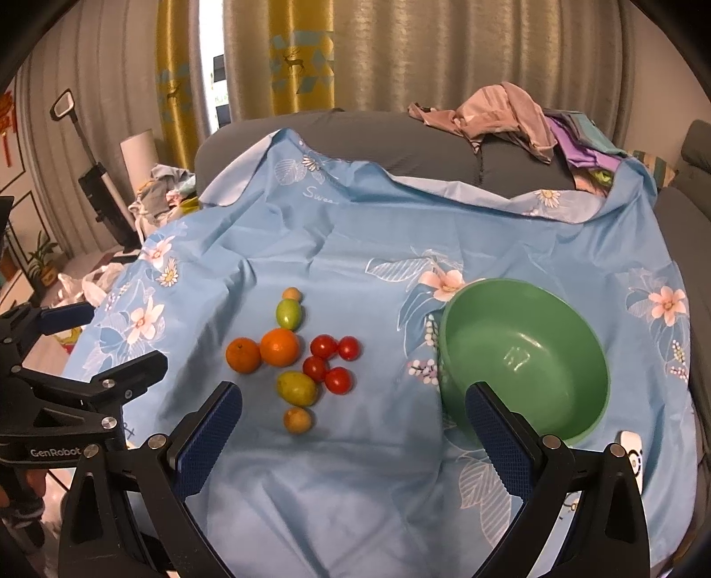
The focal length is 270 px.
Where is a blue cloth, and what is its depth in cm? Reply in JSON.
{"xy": [383, 490], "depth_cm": 20.0}
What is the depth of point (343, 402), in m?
0.28
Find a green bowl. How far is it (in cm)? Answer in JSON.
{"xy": [507, 334], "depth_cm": 31.3}
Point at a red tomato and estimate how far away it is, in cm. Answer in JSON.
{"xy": [339, 382], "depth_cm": 27.3}
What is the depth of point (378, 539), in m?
0.17
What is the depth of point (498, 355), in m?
0.30
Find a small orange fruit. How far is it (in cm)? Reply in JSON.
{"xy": [243, 356], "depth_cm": 28.4}
